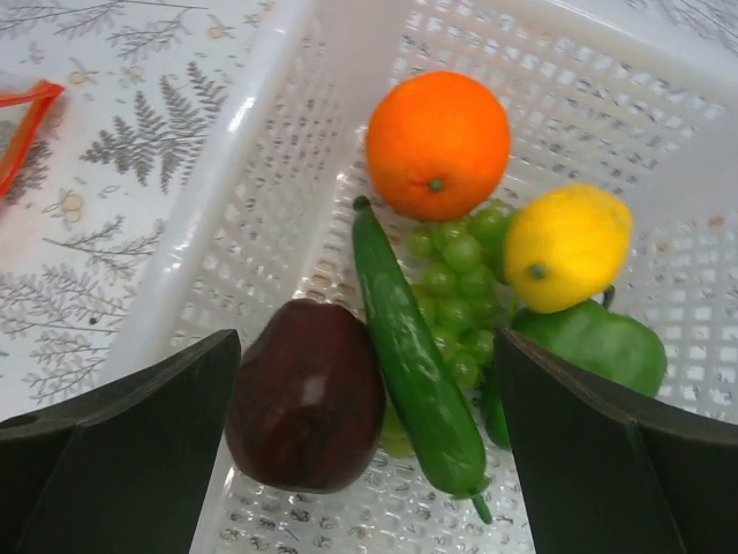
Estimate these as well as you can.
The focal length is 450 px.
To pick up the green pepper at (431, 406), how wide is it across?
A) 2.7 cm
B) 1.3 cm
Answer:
A
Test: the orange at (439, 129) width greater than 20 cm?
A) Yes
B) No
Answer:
B
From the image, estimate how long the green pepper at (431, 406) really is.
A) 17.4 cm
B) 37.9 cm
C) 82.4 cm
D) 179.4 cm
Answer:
A
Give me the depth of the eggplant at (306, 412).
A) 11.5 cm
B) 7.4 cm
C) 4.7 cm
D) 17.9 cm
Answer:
D
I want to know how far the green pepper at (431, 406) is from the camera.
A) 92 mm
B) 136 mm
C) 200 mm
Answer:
C
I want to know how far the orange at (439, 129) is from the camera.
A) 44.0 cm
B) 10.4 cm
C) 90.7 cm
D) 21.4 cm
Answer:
D
